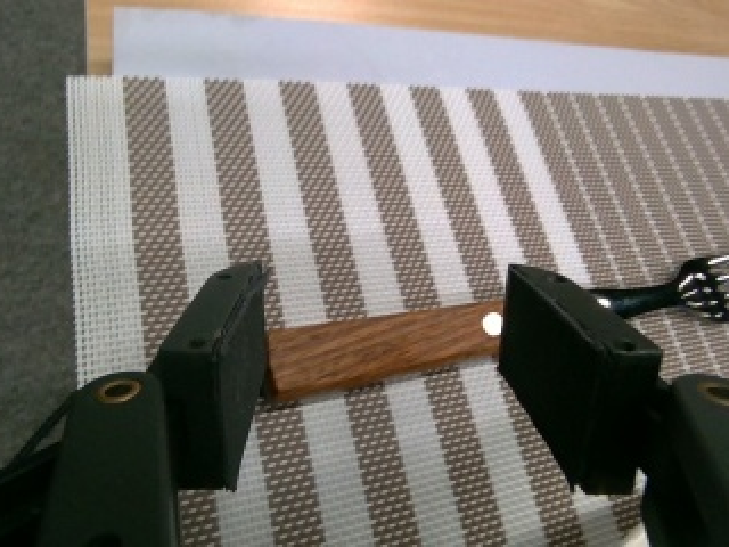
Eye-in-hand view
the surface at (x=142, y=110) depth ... 13.8cm.
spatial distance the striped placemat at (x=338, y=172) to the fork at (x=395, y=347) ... 5.8cm.
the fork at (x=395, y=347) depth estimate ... 12.4cm.
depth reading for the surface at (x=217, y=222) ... 13.3cm.
